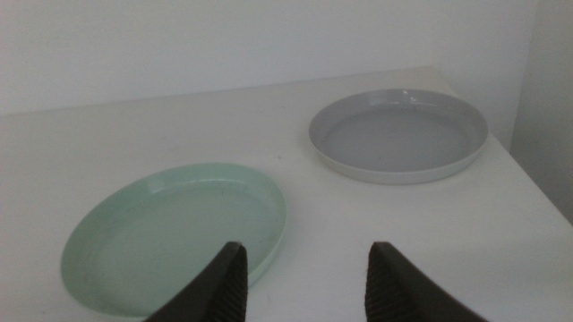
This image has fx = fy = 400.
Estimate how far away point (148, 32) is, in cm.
58.8
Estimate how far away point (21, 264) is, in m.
0.34
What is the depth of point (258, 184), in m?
0.40
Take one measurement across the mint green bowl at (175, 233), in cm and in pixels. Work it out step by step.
True size ≈ 18.6 cm
Edge pixels: (61, 273), (285, 202)
Size in pixels = √((285 - 61)² + (273 - 202)²) = 235 px
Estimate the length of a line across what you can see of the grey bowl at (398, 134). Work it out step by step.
True size ≈ 18.3 cm
Edge pixels: (309, 136), (487, 136)
Size in pixels = 487 - 309 = 178 px
